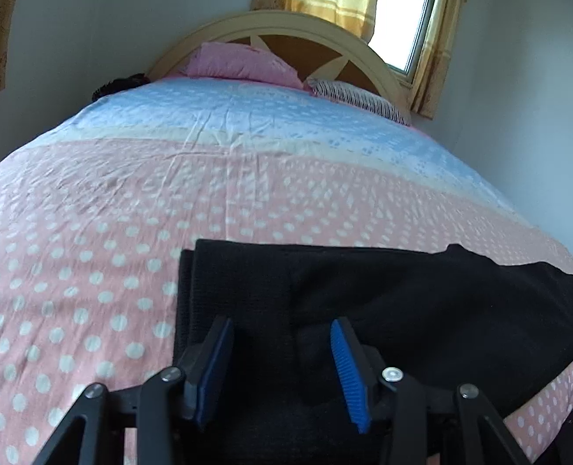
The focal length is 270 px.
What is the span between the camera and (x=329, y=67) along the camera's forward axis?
5.091 feet

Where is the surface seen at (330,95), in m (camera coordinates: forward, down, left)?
(1.378, -0.789, -0.250)

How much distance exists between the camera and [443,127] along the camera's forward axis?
75.01 inches

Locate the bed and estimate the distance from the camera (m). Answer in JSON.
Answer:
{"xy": [70, 203], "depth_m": 0.175}

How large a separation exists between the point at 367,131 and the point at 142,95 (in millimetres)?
666

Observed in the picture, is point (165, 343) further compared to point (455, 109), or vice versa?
point (455, 109)

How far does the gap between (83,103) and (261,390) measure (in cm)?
206.5

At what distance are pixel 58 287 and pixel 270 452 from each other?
0.14 m

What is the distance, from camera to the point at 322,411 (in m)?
0.09

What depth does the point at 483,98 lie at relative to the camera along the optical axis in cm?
162.2

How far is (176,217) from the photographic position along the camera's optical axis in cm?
19.3

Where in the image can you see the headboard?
[288, 24]

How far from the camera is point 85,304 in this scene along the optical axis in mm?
113

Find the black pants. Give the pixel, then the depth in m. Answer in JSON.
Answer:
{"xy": [376, 290], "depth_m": 0.154}

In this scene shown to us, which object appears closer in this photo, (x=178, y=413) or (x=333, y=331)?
(x=178, y=413)

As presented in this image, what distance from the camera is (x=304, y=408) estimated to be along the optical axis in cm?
9.3

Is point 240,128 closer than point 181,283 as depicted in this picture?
No

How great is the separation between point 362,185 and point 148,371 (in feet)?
1.05

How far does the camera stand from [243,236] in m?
0.20

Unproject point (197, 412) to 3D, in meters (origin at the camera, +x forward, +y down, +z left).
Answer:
(0.058, 0.049, 0.024)
